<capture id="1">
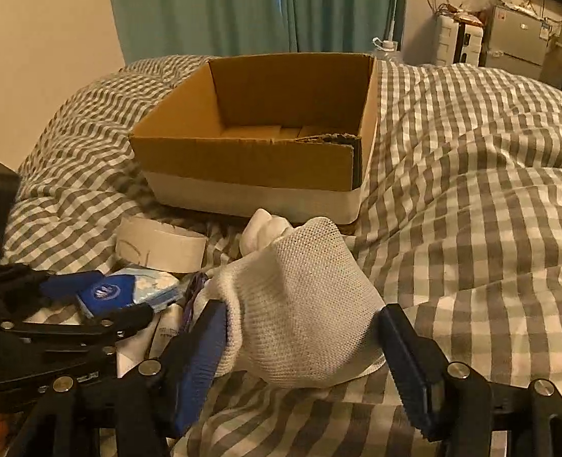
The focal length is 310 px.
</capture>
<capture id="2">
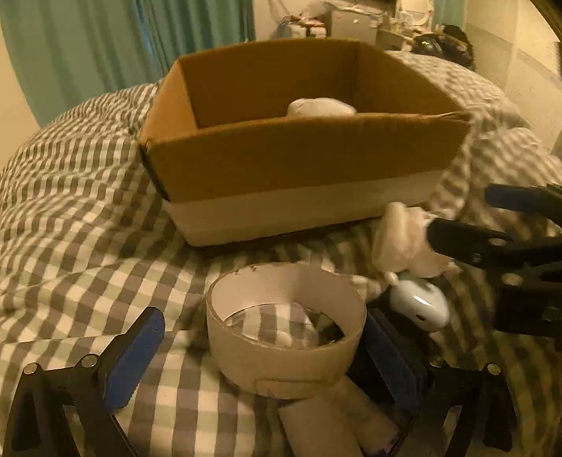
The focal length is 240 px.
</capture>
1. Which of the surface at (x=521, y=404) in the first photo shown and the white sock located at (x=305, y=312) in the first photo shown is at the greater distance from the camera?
the white sock located at (x=305, y=312) in the first photo shown
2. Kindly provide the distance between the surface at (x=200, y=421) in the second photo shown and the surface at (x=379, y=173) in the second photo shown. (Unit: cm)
17.1 centimetres
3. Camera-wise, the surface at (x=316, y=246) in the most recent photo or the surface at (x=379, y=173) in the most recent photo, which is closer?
the surface at (x=379, y=173) in the most recent photo
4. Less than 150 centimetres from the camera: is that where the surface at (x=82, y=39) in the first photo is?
yes
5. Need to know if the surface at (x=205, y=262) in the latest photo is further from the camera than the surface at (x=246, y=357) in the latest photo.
yes
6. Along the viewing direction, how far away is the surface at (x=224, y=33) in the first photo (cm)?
151.5 centimetres
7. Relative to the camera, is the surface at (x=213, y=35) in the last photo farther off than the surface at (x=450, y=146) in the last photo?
yes
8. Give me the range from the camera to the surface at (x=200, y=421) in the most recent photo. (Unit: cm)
8.3 centimetres
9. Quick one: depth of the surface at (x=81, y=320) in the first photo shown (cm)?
21.3 centimetres
